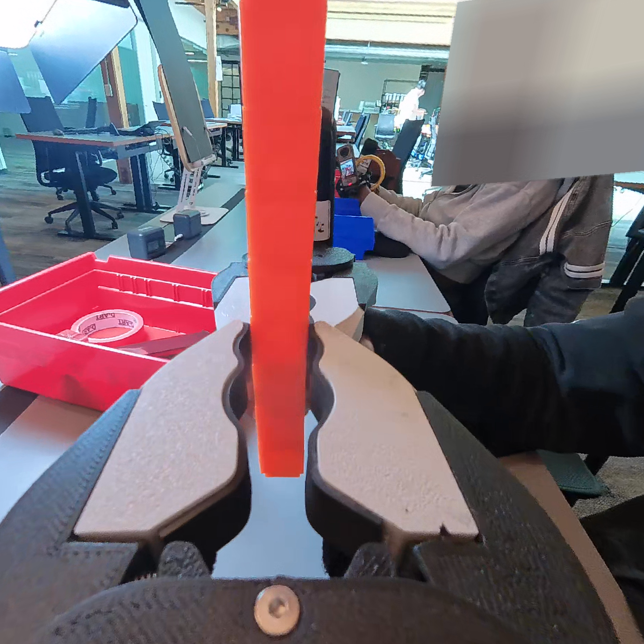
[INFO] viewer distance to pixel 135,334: 19.5in
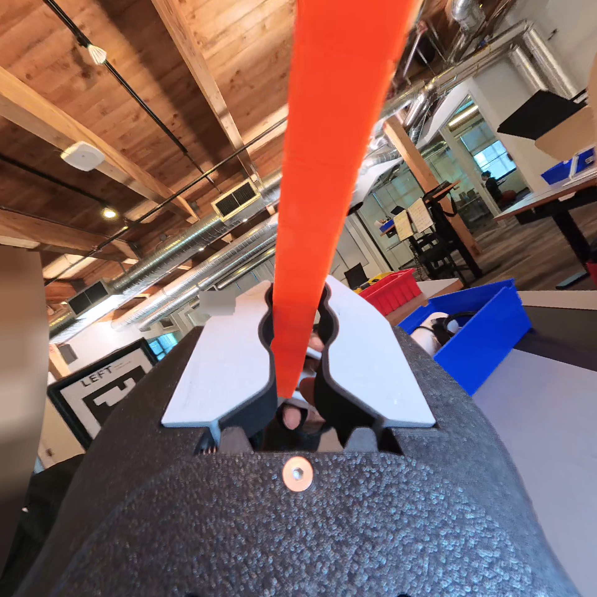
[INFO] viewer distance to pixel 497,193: 192.9in
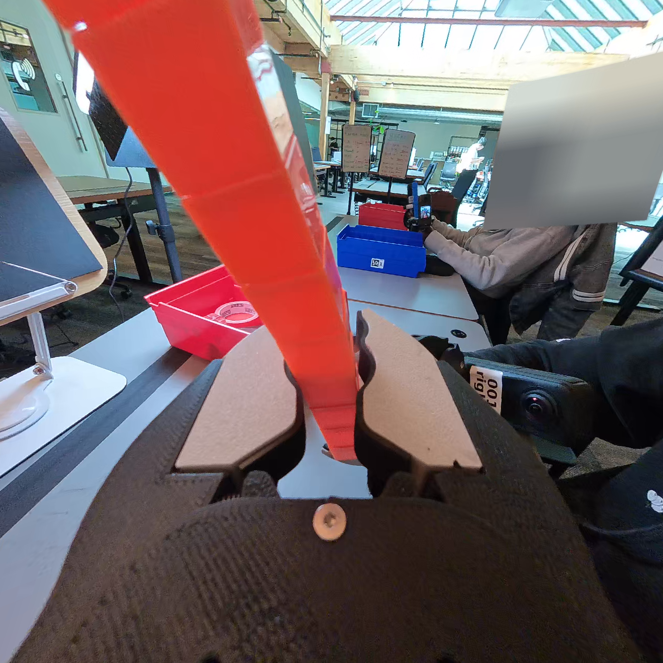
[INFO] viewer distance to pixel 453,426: 2.8in
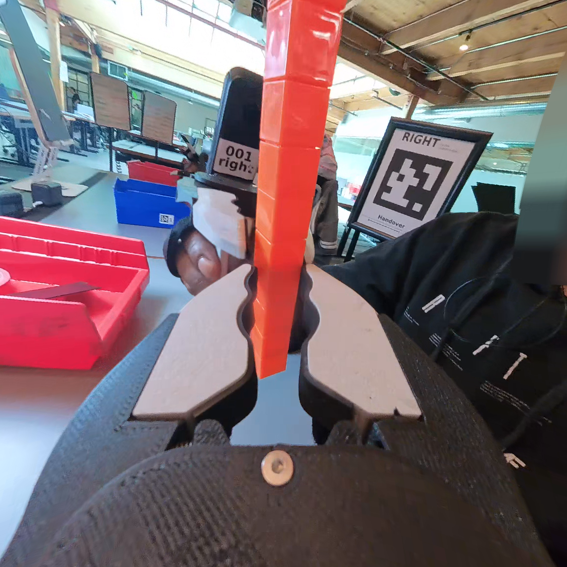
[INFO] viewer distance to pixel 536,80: 173.6in
